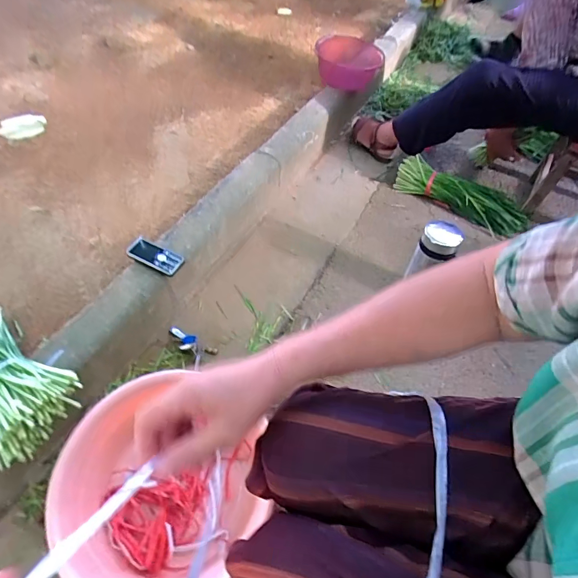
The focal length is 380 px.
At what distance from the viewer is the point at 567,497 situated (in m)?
0.251

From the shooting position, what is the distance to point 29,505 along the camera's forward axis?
0.700 metres

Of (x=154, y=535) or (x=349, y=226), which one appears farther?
(x=349, y=226)

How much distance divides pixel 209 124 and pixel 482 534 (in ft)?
4.573

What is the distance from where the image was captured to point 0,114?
1.387m

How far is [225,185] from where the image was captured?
1046 mm

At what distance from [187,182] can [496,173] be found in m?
1.075

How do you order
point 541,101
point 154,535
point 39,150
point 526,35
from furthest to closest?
point 39,150 → point 541,101 → point 526,35 → point 154,535

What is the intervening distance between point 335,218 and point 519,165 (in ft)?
2.285

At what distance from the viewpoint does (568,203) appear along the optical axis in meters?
1.292

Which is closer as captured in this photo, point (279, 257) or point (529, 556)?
point (529, 556)

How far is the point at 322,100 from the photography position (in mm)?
1308

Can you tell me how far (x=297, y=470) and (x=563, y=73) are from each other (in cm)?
123.8

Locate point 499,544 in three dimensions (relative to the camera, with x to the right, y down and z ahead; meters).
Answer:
(0.174, 0.211, 0.317)

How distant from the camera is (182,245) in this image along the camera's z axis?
923 mm

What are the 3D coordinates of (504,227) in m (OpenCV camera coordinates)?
(0.656, -0.187, 1.167)

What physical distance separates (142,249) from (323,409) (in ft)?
2.230

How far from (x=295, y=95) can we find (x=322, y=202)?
24.73 inches

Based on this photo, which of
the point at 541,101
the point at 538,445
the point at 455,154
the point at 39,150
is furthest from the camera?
the point at 455,154

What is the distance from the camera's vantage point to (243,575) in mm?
296

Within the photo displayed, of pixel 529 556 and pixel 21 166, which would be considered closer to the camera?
pixel 529 556

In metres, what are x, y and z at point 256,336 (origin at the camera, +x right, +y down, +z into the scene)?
(-0.077, 0.114, 0.926)

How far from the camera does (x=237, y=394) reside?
0.317 metres
